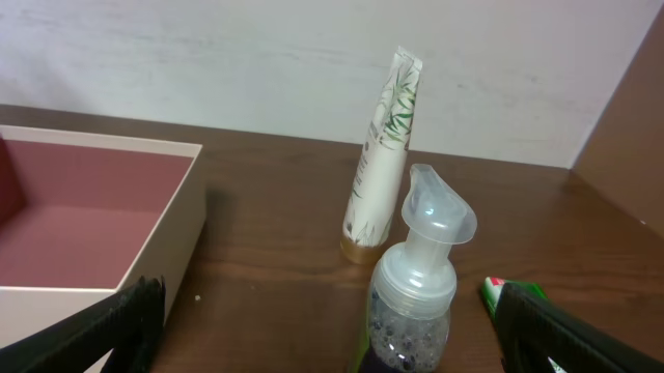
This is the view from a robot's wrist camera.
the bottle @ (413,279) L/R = Right
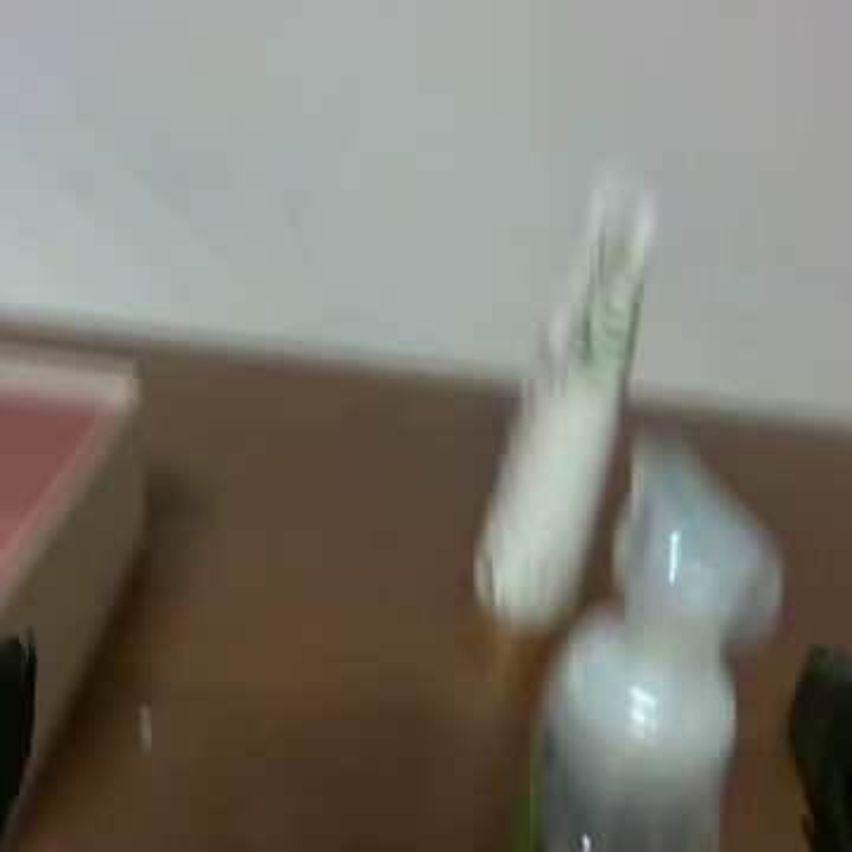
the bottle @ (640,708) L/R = Right
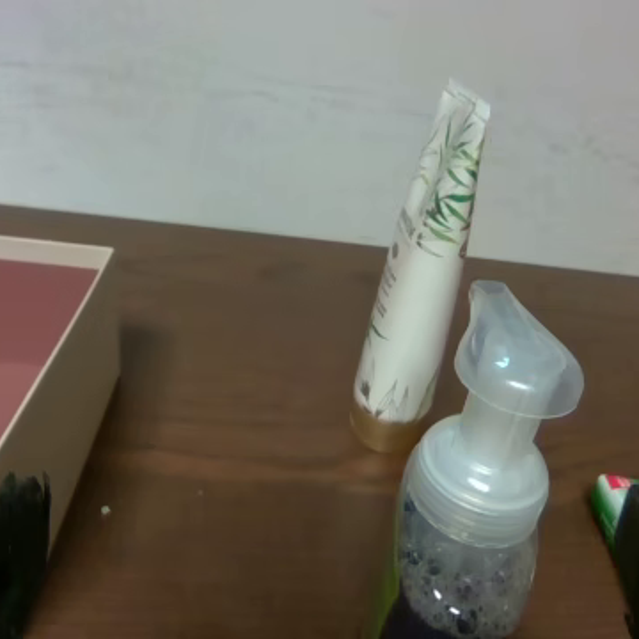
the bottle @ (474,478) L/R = Right
